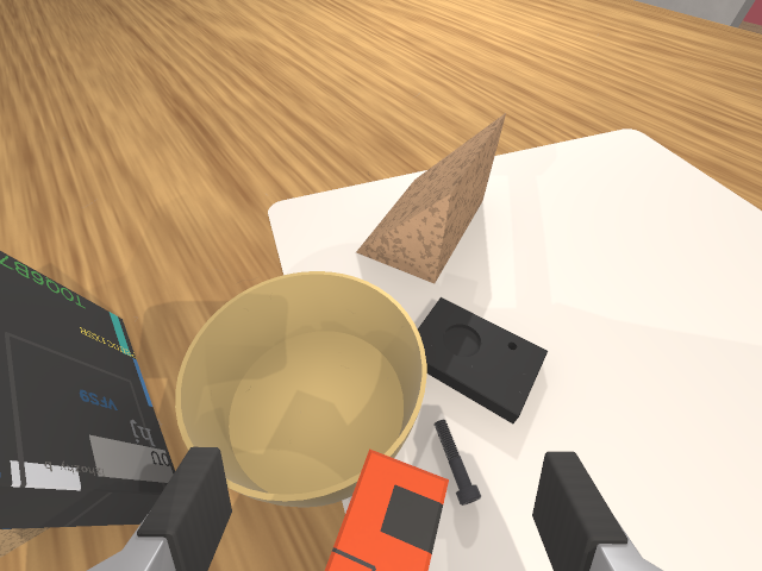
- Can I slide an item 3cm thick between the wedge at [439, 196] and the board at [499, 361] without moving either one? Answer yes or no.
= No.
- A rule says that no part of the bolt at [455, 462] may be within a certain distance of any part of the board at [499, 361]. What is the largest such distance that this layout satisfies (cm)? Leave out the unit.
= 2
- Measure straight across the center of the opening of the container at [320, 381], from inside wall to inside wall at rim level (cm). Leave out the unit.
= 9
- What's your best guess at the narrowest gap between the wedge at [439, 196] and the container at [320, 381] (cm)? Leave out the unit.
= 5
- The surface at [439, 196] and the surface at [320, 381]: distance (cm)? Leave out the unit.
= 11
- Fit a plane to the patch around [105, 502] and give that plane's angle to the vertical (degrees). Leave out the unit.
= 0
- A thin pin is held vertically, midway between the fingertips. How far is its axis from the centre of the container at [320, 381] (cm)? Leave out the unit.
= 5
